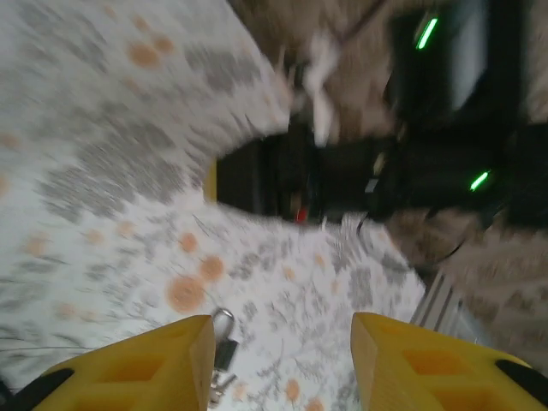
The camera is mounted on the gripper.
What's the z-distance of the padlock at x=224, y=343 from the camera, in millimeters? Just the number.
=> 332
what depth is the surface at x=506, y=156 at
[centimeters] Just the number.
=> 16.9
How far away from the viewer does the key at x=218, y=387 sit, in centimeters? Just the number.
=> 33.0
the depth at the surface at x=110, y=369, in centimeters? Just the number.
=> 6.6
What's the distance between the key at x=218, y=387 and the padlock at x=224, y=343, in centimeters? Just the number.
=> 4.4
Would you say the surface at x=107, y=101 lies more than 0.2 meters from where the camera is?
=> yes
